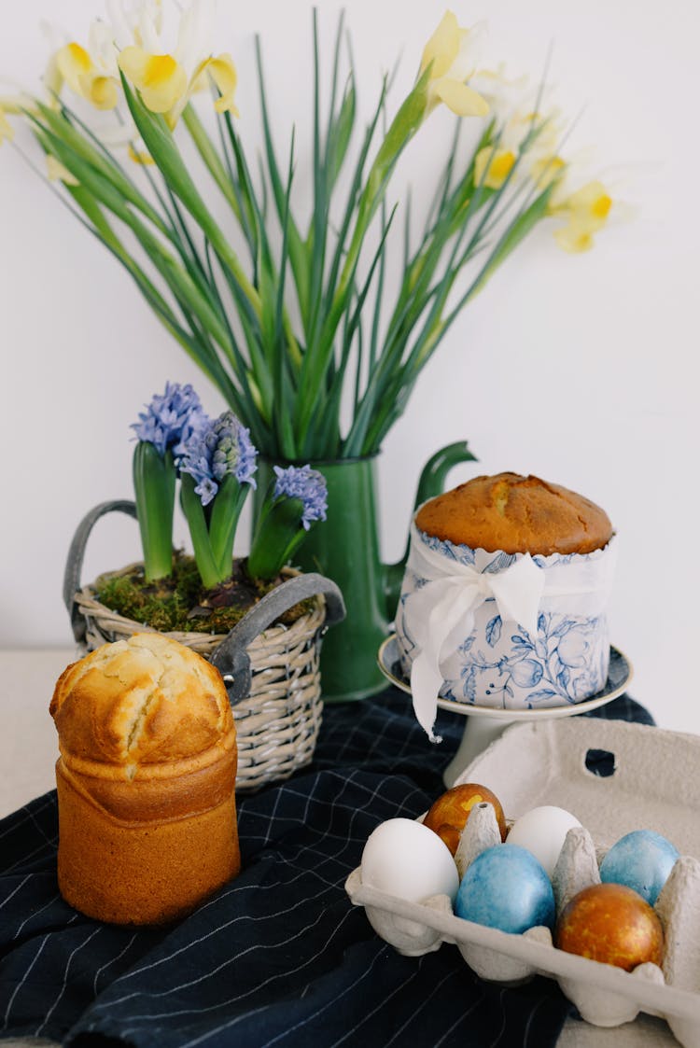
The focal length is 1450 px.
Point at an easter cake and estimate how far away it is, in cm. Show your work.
Location: (145, 782)
Edges: (145, 633), (145, 922)
Size in the image = 922 - 633 = 289 px
Real size ≈ 17.2 cm
Depth = focal length · real size / size in the image = 1450 · 17.2 / 289 = 86.3 cm
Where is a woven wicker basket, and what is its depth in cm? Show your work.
Location: (240, 658)
Edges: (68, 553), (320, 713)
Size in the image = √((320 - 68)² + (713 - 553)²) = 299 px
Real size ≈ 20.3 cm
Depth = focal length · real size / size in the image = 1450 · 20.3 / 299 = 98.4 cm
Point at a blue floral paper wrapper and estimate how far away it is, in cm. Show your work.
Location: (498, 635)
Edges: (396, 616), (608, 633)
Size in the image = √((608 - 396)² + (633 - 616)²) = 213 px
Real size ≈ 14.2 cm
Depth = focal length · real size / size in the image = 1450 · 14.2 / 213 = 96.7 cm
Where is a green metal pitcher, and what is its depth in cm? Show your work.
Location: (358, 565)
Edges: (343, 700), (373, 457)
Size in the image = √((373 - 343)² + (700 - 457)²) = 245 px
Real size ≈ 19.5 cm
Depth = focal length · real size / size in the image = 1450 · 19.5 / 245 = 115.4 cm
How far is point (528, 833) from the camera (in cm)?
83.4
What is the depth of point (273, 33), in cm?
118.1
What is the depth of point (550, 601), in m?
0.957
